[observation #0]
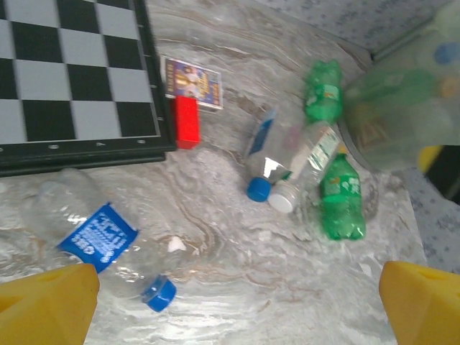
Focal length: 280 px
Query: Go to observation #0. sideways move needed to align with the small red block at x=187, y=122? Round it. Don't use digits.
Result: Six centimetres left
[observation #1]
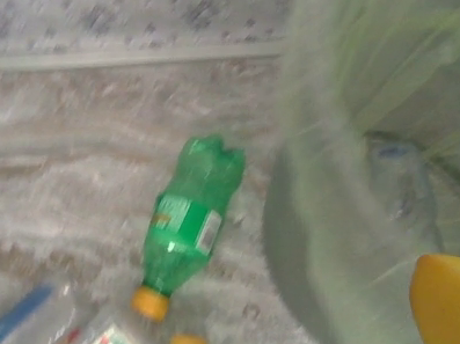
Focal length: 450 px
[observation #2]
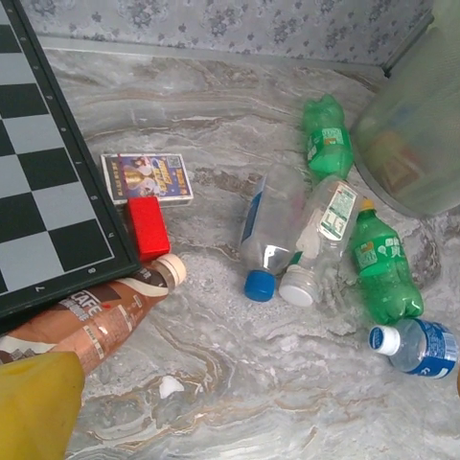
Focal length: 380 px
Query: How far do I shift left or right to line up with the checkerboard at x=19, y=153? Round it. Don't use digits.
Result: Twenty-two centimetres left
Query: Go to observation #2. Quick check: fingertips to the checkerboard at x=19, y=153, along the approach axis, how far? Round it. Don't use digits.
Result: Twenty-six centimetres
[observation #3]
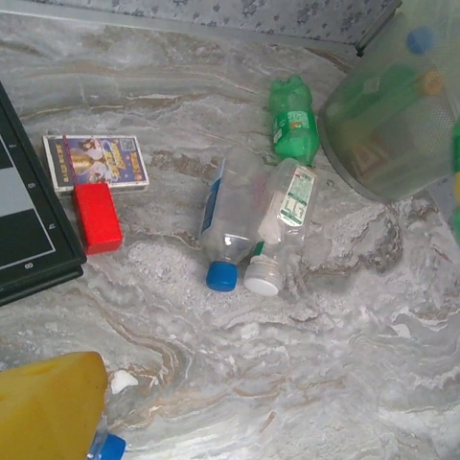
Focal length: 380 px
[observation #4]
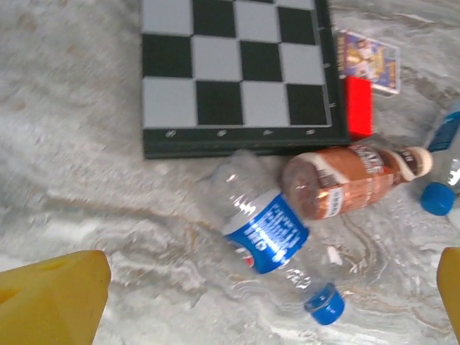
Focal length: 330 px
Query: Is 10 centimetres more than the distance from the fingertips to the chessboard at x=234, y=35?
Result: No
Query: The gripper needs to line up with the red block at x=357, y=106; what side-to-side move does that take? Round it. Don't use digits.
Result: Nine centimetres right
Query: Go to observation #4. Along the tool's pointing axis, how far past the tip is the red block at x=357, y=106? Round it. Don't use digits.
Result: Twenty-five centimetres
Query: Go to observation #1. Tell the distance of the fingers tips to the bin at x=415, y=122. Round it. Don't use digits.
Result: Thirty-eight centimetres
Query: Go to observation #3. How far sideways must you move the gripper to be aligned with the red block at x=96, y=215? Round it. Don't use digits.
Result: Eighteen centimetres left
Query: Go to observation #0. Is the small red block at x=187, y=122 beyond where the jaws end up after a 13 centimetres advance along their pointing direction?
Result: Yes
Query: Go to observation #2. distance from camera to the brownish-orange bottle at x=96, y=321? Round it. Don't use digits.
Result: Twenty-eight centimetres
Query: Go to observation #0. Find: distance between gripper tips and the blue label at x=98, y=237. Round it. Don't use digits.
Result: Nineteen centimetres
